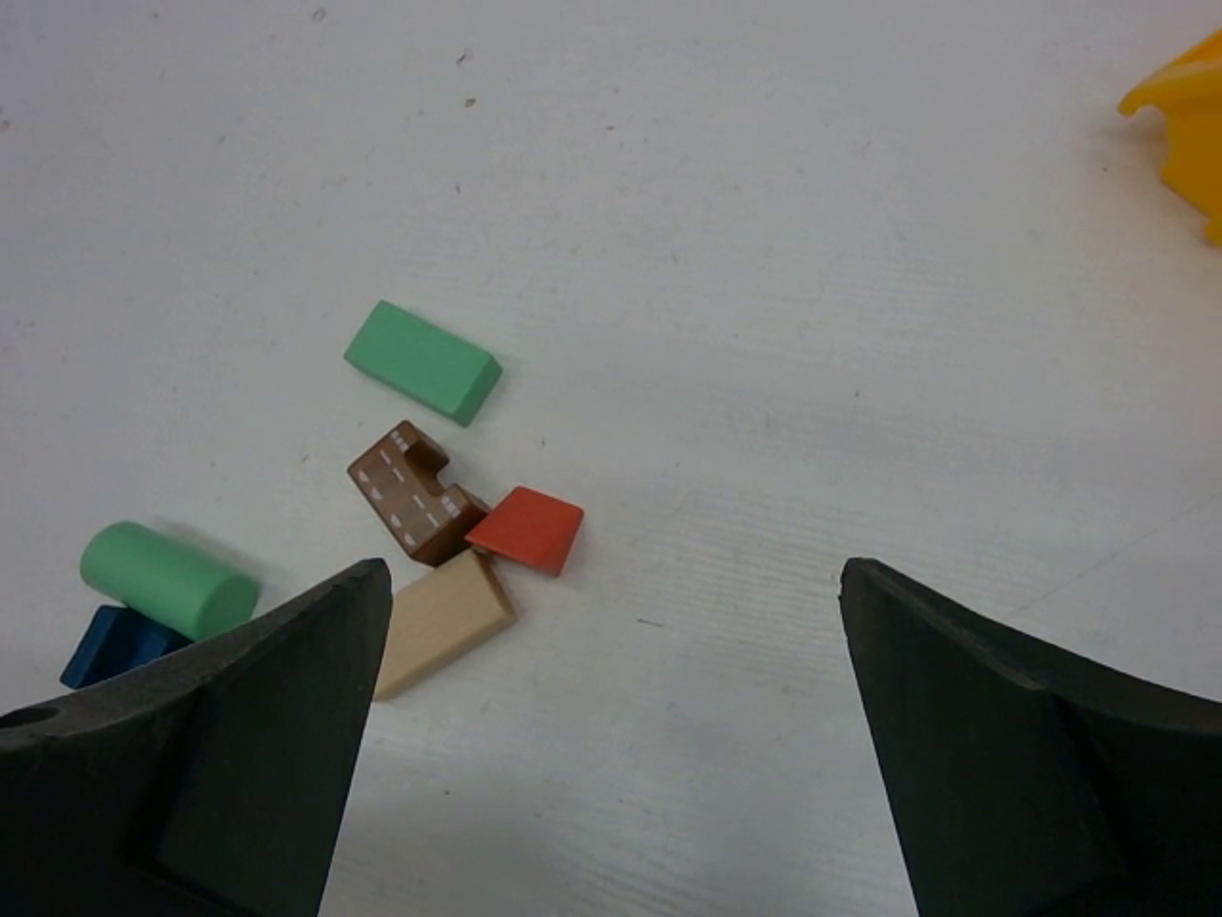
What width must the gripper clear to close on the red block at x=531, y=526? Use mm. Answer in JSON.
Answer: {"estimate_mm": 31}
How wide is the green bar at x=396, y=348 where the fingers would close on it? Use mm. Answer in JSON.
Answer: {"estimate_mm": 29}
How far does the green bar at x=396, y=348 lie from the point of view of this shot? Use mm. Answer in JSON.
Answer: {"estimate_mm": 292}
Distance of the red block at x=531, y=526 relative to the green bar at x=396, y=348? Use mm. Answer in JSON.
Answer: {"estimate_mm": 91}
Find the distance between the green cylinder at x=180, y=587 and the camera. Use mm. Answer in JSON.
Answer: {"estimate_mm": 266}
